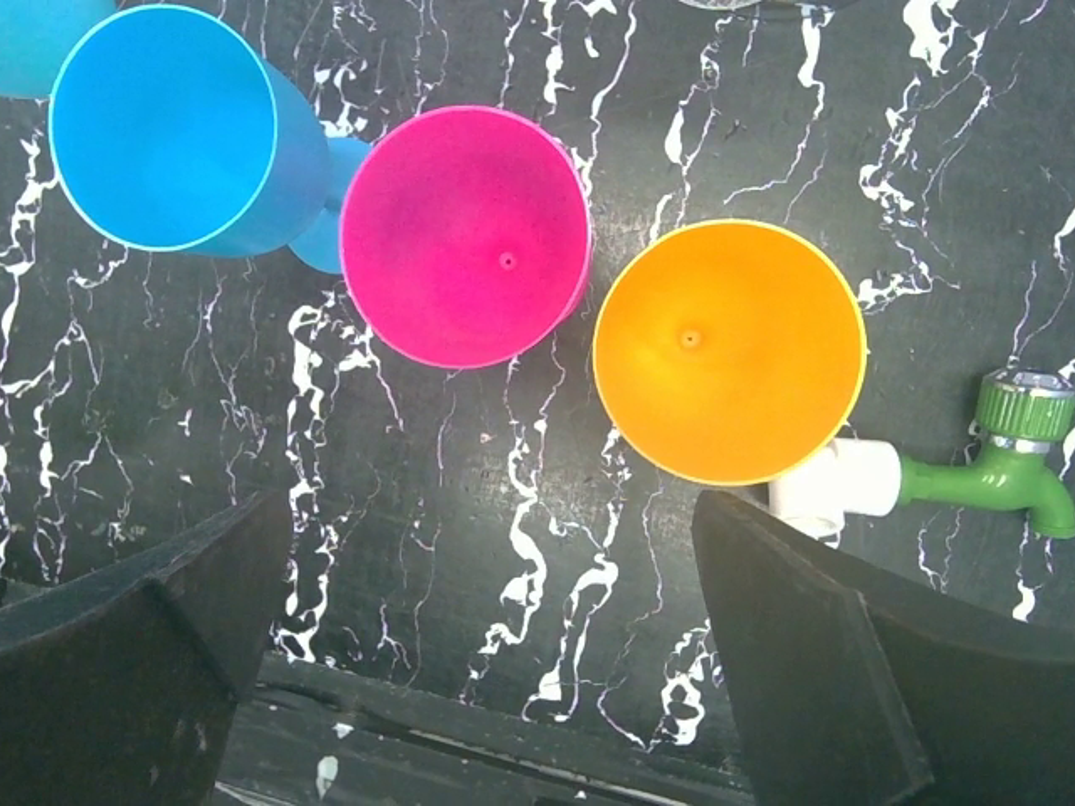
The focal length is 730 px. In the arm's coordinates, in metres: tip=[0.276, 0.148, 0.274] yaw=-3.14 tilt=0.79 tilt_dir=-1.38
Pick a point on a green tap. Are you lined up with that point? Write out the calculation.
Green tap: at (1010, 482)
Where the gripper would land if lowered straight down: (563, 396)
Offset right in the image ≈ 0.219 m
Offset up in the image ≈ -0.038 m
Image right, in the arm's axes = (cos(yaw), sin(yaw)) = (cos(-3.14), sin(-3.14)) = (-1.000, -0.002)
Image up, in the arm's axes = (-sin(yaw), cos(yaw)) = (0.002, -1.000)
Move = offset right × image right + offset up × image up = 0.219 × (-1.000, -0.002) + (-0.038) × (0.002, -1.000) = (-0.219, 0.038) m
Target = tip + move = (0.276, 0.148) + (-0.219, 0.038) = (0.057, 0.186) m
Length of the move = √((-0.219)² + 0.038²) = 0.222 m
Lined up (within 0.02 m)? 0.222 ≥ 0.02, so no
